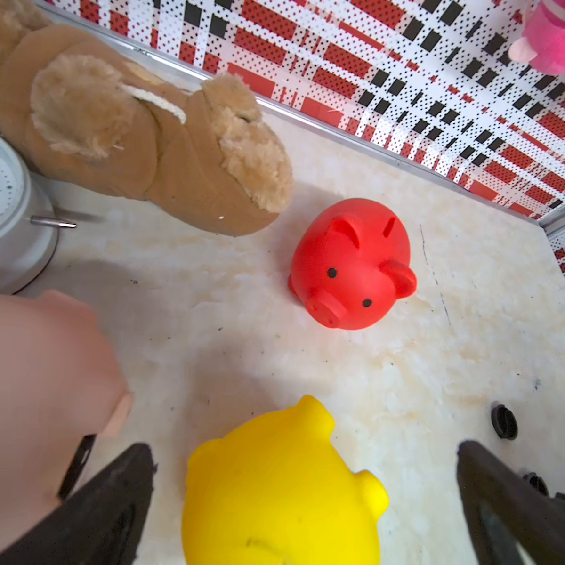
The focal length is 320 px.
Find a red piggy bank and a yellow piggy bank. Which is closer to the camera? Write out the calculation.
Red piggy bank: at (350, 277), depth ≈ 25.0 cm
Yellow piggy bank: at (284, 514), depth ≈ 14.7 cm
Compare the depths: 14.7 < 25.0
Closer: yellow piggy bank
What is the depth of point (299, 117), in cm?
49.3
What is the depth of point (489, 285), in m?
0.491
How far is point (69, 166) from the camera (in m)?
0.220
